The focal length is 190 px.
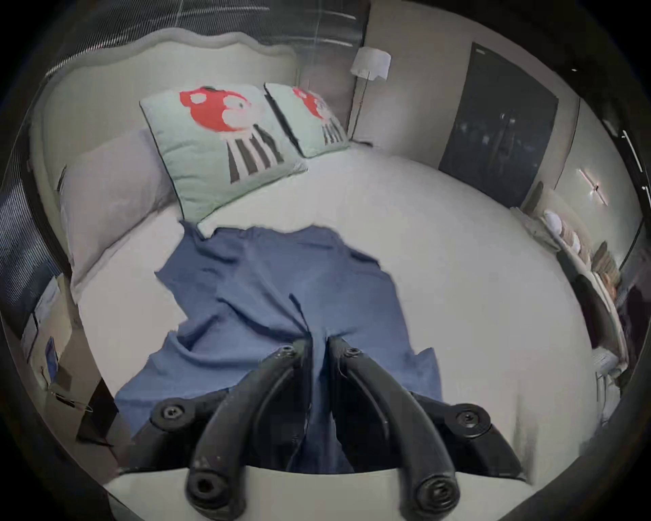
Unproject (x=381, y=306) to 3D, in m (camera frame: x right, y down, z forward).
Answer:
(0.073, 0.062, 0.245)

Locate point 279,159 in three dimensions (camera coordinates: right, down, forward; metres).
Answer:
(-0.127, -0.272, 0.468)

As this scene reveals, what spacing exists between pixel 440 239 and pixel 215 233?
1.595 ft

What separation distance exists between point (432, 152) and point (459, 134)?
48.2 cm

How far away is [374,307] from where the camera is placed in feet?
0.791

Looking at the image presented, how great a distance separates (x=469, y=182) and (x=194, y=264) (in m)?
3.045

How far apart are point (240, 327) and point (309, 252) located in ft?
0.491

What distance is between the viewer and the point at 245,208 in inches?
15.38

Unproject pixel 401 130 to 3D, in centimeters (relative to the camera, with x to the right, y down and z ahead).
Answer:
(99.1, -170.6, 204.5)

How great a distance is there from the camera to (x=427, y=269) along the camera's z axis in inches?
13.00

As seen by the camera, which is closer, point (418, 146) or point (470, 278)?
point (470, 278)

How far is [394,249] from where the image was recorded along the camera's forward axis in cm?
35.9

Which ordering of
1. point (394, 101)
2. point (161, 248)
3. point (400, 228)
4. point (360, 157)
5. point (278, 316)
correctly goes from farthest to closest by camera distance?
point (394, 101)
point (360, 157)
point (400, 228)
point (161, 248)
point (278, 316)

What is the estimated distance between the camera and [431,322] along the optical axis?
25.0 cm

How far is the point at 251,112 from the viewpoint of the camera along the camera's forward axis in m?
0.407

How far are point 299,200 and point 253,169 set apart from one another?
14.0 centimetres

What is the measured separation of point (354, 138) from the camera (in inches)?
92.34

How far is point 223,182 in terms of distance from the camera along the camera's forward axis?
366 mm

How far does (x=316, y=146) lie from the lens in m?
0.717

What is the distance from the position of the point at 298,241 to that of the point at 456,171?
279.4 centimetres

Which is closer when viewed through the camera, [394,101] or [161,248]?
[161,248]

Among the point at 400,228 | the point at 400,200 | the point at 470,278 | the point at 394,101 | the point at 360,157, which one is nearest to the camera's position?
the point at 470,278

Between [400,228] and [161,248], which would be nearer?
[161,248]
